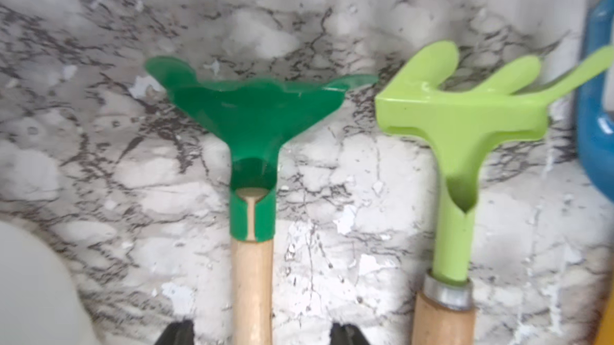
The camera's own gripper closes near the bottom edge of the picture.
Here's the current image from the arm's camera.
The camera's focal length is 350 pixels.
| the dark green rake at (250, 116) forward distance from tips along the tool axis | 2.4 inches |
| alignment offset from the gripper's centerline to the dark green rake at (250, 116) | Left 0.1 inches, then up 1.4 inches |
